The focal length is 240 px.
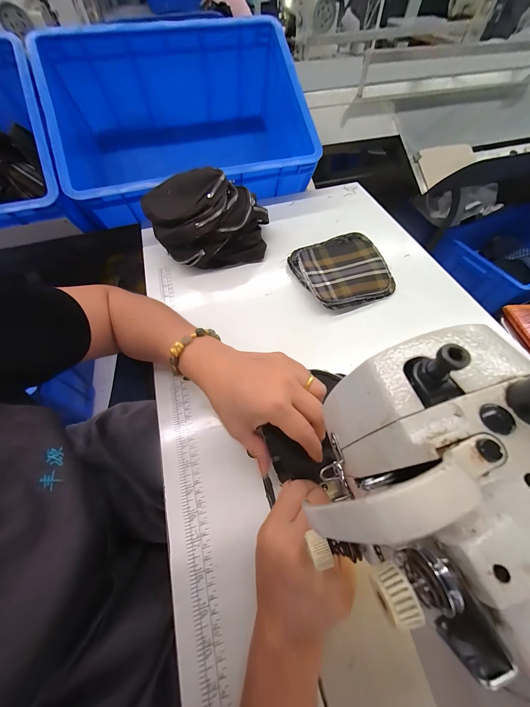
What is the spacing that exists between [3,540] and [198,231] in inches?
16.47

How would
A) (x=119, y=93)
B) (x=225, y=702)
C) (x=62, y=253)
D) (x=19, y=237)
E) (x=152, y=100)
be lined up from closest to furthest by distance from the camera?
1. (x=225, y=702)
2. (x=19, y=237)
3. (x=62, y=253)
4. (x=119, y=93)
5. (x=152, y=100)

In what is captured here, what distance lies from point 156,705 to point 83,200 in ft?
2.52

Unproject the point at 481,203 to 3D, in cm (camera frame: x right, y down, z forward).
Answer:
(91.7, -63.7, 101.2)

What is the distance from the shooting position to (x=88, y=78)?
1.711 feet

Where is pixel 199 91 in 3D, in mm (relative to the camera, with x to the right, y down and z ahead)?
(-171, -689, 628)

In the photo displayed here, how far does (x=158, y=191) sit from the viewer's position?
430 millimetres

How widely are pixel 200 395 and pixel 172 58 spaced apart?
0.77 metres

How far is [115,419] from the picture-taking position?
428 millimetres

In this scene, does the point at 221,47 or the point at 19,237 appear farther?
the point at 221,47

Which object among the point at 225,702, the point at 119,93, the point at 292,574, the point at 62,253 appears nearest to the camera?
the point at 292,574

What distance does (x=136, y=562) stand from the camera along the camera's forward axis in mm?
373

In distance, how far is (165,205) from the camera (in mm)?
416

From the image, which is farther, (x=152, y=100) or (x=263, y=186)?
(x=152, y=100)

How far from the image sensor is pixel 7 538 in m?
0.18

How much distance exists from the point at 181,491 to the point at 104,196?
0.53m

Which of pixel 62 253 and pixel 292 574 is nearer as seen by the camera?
pixel 292 574

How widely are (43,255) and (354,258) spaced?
649 millimetres

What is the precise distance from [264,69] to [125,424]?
2.913 ft

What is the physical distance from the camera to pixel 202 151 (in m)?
0.67

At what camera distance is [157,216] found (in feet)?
1.32

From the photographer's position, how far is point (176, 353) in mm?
256

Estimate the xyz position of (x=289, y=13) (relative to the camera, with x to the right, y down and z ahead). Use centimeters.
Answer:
(14.5, -202.2, 142.0)
